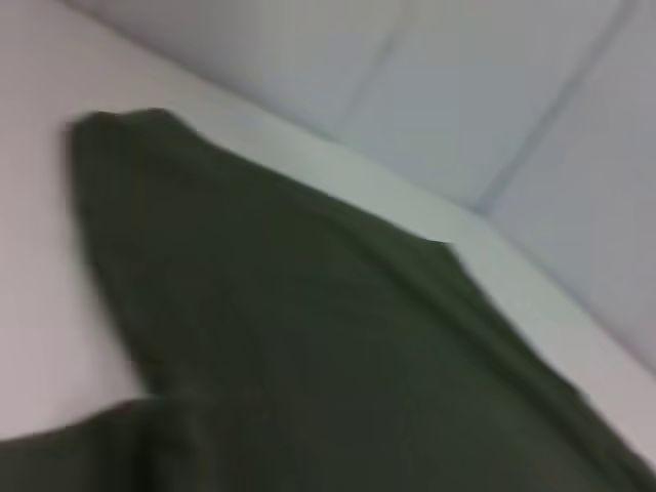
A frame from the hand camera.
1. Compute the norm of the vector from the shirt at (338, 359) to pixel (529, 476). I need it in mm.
about 156 millimetres
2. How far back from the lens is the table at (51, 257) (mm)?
about 342 millimetres
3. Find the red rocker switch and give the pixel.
no red rocker switch visible
